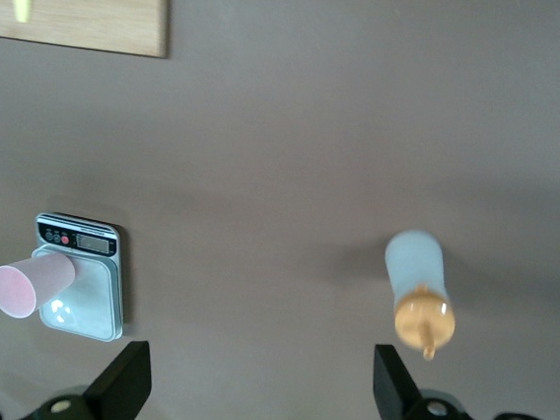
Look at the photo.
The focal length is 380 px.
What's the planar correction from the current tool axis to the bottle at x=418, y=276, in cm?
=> 14.3 right / 3.0 down
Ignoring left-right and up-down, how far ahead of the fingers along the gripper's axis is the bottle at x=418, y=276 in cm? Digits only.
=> 21.9
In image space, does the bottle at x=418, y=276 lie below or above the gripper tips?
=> above
